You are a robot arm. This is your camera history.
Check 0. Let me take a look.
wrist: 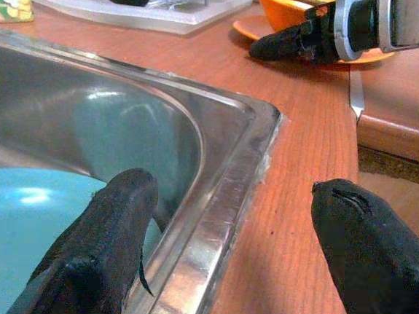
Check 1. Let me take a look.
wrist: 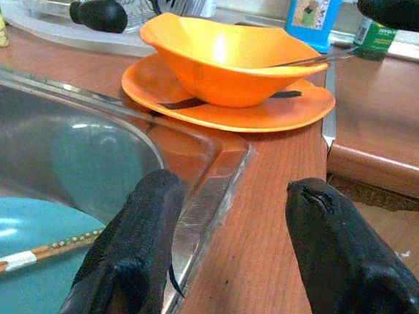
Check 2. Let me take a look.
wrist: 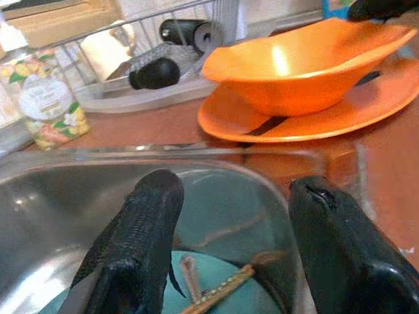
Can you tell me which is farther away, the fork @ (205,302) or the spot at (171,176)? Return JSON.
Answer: {"result": "fork @ (205,302)"}
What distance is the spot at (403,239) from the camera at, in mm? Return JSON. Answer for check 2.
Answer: {"result_mm": 158}
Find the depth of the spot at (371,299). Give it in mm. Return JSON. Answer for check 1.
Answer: {"result_mm": 60}
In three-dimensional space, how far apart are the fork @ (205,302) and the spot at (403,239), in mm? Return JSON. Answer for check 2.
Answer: {"result_mm": 185}
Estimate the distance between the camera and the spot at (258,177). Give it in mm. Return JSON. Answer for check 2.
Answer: {"result_mm": 233}
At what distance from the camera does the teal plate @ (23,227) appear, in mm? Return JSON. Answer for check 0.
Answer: {"result_mm": 264}
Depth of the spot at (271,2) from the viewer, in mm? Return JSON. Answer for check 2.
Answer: {"result_mm": 751}
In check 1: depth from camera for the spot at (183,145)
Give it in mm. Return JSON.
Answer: {"result_mm": 242}
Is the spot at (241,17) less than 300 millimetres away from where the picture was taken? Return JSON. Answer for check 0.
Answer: {"result": false}
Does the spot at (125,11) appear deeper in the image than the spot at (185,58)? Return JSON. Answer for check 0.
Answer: {"result": true}
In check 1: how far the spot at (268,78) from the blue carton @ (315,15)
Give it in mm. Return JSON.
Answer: {"result_mm": 435}
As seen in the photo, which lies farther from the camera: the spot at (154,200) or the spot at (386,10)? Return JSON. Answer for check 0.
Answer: {"result": "spot at (386,10)"}
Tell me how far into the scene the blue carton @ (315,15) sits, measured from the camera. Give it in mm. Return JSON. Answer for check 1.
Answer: {"result_mm": 584}
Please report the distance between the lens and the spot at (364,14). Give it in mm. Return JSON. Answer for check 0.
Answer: {"result_mm": 275}
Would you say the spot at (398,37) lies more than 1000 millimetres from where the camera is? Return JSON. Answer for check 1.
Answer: {"result": false}
